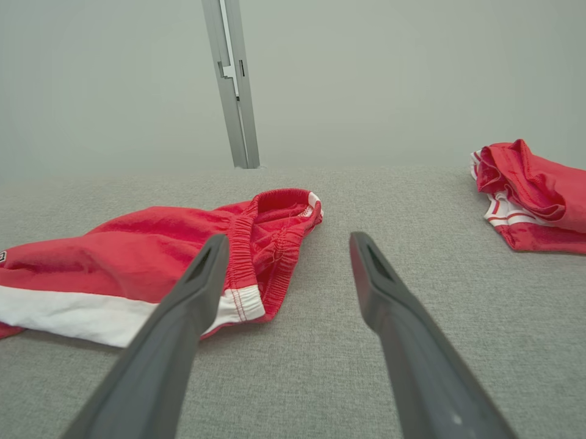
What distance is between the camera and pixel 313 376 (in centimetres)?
19.2

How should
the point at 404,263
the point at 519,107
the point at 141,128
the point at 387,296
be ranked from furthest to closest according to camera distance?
the point at 141,128
the point at 519,107
the point at 404,263
the point at 387,296

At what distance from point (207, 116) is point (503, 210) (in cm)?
66.7

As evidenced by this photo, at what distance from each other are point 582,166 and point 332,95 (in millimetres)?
640

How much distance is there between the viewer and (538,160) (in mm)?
345

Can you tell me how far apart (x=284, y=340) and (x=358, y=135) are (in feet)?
2.09

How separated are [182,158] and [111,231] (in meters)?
0.62

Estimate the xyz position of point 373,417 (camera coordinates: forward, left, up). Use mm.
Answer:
(172, -46, -112)

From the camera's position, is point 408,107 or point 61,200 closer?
point 61,200

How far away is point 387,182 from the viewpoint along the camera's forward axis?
40.6 centimetres

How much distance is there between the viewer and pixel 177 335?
6.9cm

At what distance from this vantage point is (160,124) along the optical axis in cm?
77.7

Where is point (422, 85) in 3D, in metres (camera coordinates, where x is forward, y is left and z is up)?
(0.683, -0.289, 0.299)

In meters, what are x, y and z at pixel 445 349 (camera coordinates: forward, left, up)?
(0.067, -0.033, -0.028)

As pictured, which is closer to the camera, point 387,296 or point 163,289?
point 387,296

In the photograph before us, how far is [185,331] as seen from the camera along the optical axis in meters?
0.07

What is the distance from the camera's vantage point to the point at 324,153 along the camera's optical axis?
78.6cm

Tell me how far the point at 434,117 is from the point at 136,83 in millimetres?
726

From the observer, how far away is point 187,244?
219 mm

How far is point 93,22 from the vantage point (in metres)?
0.66

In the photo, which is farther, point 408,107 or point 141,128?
point 141,128

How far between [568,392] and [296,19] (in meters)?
0.71

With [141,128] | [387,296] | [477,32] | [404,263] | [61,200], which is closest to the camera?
[387,296]
